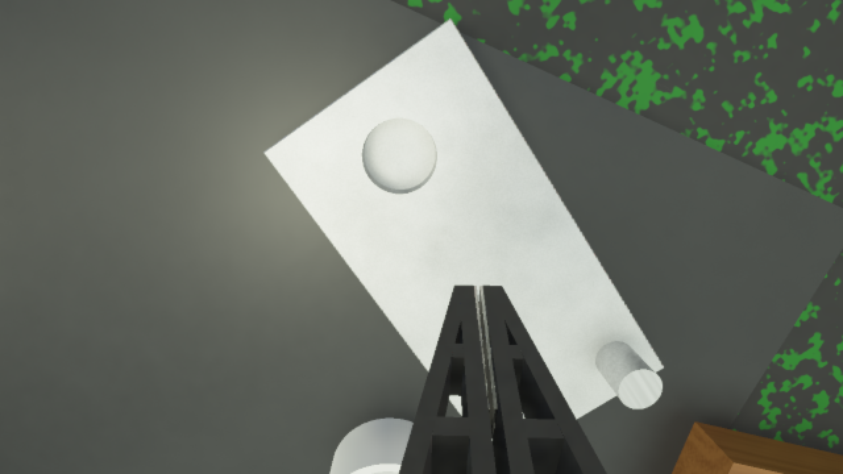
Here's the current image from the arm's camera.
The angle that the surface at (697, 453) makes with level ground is 90°.
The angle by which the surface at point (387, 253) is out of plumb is 90°.
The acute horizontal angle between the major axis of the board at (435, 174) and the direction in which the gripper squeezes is 55°.
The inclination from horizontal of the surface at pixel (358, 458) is 90°.
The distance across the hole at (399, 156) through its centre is 3.0 cm.
